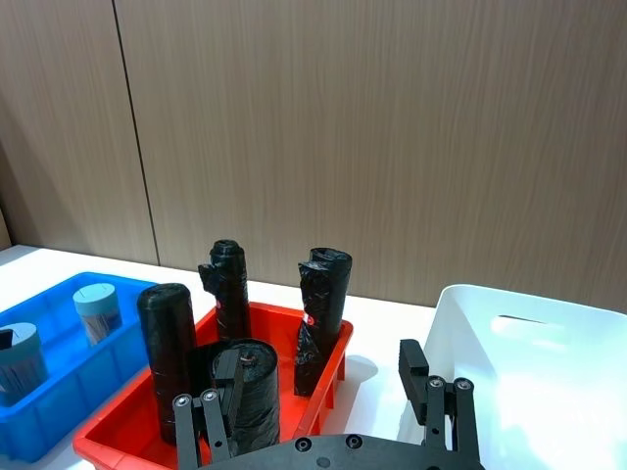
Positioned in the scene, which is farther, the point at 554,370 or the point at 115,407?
the point at 554,370

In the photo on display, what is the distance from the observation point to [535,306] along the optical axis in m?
0.419

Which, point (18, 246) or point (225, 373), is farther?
point (18, 246)

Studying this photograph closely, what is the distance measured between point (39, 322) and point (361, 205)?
0.483 m

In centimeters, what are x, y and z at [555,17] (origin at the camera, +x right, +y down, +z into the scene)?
(28.3, -25.3, 44.3)

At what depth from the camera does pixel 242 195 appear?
65.6cm

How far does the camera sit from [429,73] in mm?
504

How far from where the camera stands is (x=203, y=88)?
0.608 meters

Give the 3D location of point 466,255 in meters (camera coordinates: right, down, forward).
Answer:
(0.233, 0.029, 0.577)

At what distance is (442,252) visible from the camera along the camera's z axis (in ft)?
1.924

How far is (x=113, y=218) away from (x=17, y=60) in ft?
1.055

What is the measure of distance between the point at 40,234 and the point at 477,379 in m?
0.897

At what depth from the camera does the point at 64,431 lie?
38.7cm

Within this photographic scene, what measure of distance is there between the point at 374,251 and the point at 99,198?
1.787 feet

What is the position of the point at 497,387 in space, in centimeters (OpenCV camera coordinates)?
(21.8, 17.8, 44.9)

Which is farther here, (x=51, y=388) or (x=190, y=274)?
(x=190, y=274)

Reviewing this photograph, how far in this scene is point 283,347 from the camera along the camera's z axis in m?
0.498

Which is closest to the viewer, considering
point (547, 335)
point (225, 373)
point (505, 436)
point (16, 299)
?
point (225, 373)

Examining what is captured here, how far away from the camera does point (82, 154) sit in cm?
72.5

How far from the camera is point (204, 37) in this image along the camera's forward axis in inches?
22.79

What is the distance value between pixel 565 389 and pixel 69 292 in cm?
65.6

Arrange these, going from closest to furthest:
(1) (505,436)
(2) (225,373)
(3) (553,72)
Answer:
1. (2) (225,373)
2. (1) (505,436)
3. (3) (553,72)

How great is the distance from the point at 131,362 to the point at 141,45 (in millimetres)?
485
